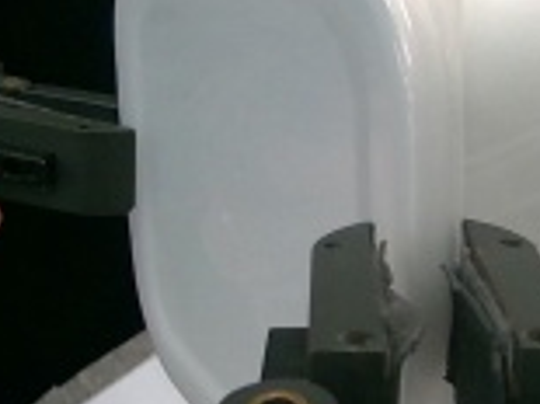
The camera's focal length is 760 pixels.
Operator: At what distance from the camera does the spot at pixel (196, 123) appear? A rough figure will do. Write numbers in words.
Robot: Eighteen centimetres.
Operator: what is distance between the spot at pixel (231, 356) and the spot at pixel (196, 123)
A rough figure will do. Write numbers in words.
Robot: Six centimetres.
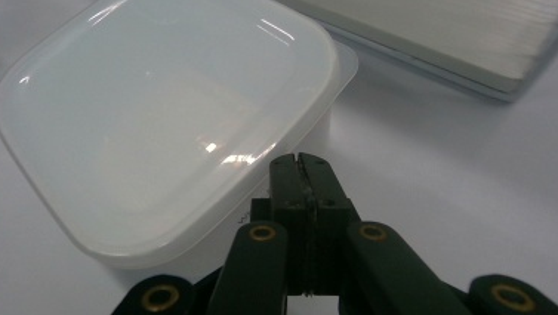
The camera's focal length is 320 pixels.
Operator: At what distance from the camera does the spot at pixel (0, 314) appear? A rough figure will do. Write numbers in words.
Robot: Fifteen centimetres.
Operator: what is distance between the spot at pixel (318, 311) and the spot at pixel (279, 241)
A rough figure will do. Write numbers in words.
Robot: Eight centimetres.
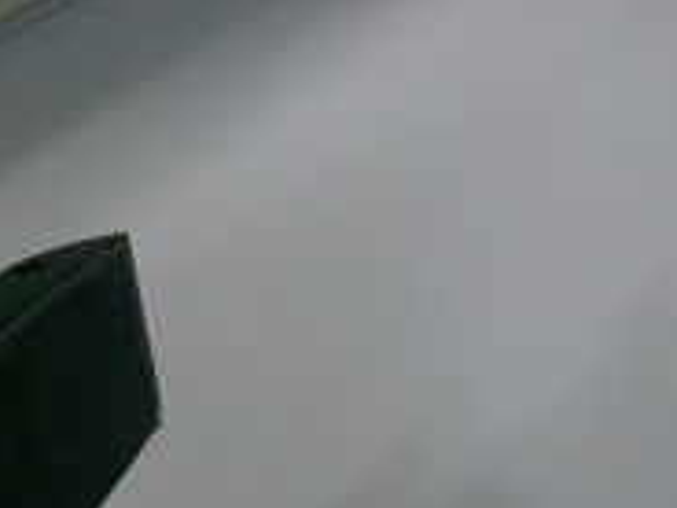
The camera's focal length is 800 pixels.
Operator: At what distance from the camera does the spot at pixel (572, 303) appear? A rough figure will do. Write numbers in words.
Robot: Sixteen centimetres.
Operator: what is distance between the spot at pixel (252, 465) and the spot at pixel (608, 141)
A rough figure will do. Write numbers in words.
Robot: Eleven centimetres.
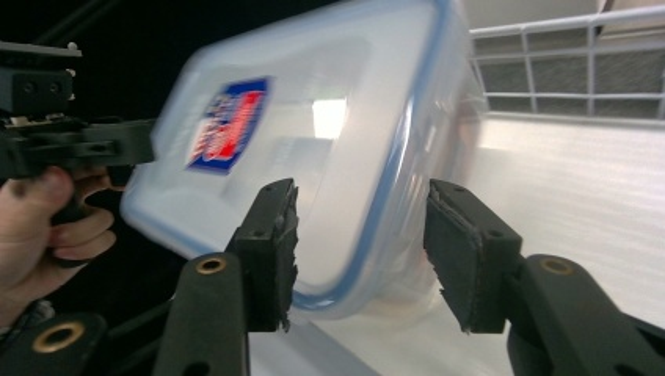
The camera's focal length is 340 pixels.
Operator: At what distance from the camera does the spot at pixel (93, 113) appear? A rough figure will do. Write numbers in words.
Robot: Ninety-six centimetres.
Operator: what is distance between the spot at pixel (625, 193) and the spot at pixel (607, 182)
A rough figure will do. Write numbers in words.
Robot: Two centimetres.
